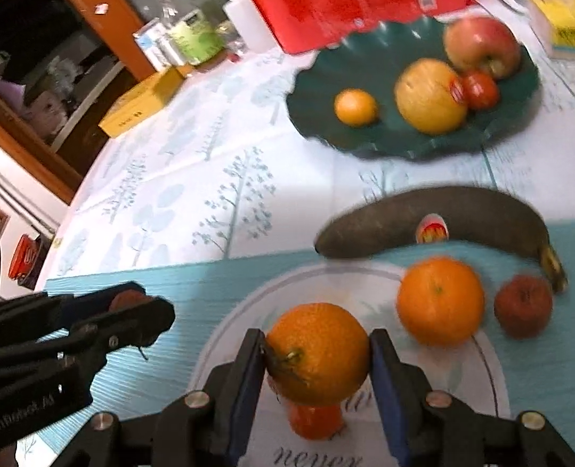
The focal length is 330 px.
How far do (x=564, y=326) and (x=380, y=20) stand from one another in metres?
0.41

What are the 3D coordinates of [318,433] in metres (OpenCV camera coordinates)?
(0.014, 0.100, 0.140)

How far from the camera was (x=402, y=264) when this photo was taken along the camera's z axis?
18.9cm

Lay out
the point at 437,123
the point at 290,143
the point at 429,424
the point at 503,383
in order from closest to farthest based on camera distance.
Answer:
the point at 429,424 → the point at 503,383 → the point at 437,123 → the point at 290,143

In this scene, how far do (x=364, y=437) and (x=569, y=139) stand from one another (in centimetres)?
25.6

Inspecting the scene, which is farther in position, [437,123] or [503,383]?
[437,123]

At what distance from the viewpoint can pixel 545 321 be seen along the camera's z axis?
0.12 metres

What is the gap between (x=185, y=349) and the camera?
230 millimetres

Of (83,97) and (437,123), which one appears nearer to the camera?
(437,123)

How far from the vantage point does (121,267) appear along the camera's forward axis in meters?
0.33

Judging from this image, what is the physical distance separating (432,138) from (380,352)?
0.18 metres

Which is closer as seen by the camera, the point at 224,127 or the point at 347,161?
the point at 347,161

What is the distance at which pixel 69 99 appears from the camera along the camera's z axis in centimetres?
122.5

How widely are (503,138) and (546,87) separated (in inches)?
3.70

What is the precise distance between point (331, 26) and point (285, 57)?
0.301 ft

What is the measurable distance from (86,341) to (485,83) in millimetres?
299

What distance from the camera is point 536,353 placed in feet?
0.41

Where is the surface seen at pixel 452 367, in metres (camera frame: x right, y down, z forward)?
(0.085, 0.069, 0.144)

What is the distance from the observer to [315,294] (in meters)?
0.21

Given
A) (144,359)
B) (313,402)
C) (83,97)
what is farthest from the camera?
(83,97)

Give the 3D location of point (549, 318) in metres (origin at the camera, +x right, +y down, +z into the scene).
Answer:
(0.125, 0.040, 0.115)

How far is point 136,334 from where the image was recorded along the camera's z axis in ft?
0.45

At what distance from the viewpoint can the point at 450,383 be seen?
14.0 centimetres
